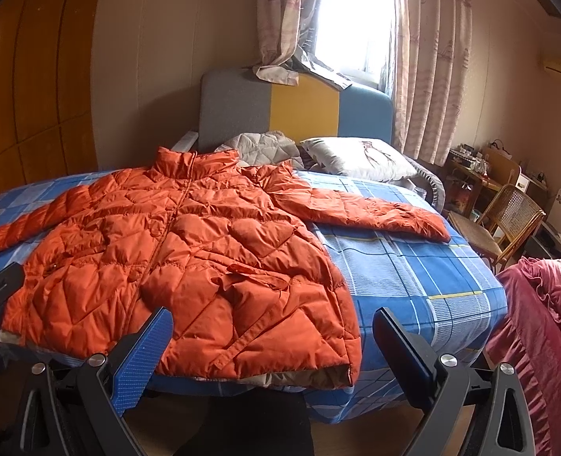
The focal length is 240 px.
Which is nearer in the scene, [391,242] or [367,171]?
[391,242]

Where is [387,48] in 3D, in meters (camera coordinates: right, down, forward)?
(0.704, -1.183, 1.149)

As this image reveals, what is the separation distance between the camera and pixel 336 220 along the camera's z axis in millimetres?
433

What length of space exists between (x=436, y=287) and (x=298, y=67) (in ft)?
4.282

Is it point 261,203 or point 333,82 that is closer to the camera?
point 261,203

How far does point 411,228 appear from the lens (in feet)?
1.470

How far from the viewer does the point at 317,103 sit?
1190 millimetres

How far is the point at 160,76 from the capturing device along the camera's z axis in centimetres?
121.9

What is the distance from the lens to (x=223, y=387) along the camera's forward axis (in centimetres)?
22.0

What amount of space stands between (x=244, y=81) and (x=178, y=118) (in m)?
0.558

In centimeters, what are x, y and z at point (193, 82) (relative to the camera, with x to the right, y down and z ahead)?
(-54.1, -93.5, 128.2)

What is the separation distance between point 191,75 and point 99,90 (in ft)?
2.340

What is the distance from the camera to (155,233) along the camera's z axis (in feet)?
1.085

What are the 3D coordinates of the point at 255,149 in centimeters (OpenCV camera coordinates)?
(-11.0, -35.4, 105.0)

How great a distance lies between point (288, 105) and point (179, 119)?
0.740m

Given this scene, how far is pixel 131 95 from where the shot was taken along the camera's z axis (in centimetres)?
124.1

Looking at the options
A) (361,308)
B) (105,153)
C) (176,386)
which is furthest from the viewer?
(105,153)

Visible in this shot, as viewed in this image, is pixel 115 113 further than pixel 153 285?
Yes

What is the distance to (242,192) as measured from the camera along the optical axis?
0.466m

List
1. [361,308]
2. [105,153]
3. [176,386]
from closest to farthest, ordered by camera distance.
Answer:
[176,386] < [361,308] < [105,153]

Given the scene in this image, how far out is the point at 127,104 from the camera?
1.268 m

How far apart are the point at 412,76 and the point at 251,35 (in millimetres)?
1029

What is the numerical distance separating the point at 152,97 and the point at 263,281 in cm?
161.5
